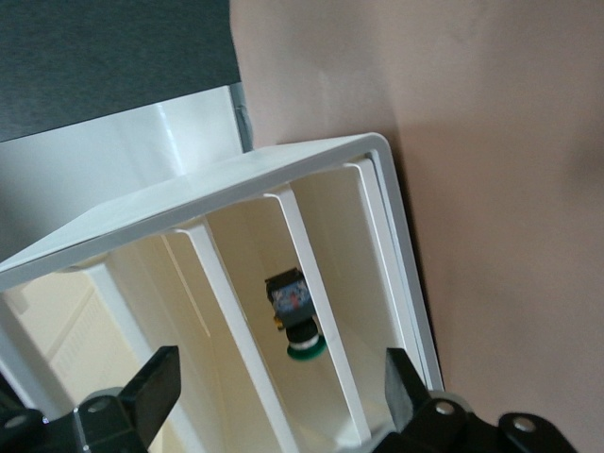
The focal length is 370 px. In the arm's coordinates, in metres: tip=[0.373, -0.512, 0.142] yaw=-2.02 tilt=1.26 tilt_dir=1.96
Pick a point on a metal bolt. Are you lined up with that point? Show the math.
Metal bolt: pixel (523, 424)
Spot straight below the gripper: (520, 250)
Error right in the image ≈ 0.063 m
Error up in the image ≈ 0.059 m (measured in the arm's xy plane; from this camera angle, the point appears below the landing spot)
Image right, in the arm's axes = (cos(yaw), sin(yaw)) = (cos(-2.02), sin(-2.02)) = (-0.434, -0.901)
Image up, in the arm's axes = (-sin(yaw), cos(yaw)) = (0.901, -0.434)
Move = error right × image right + error up × image up = 0.063 × (-0.434, -0.901) + 0.059 × (0.901, -0.434) = (0.026, -0.082) m
New position = tip + move = (0.373, -0.512) + (0.026, -0.082) = (0.399, -0.594) m
Length of the move = √(0.026² + (-0.082)²) = 0.086 m
Lined up (within 0.02 m)? 0.086 ≥ 0.02, so no
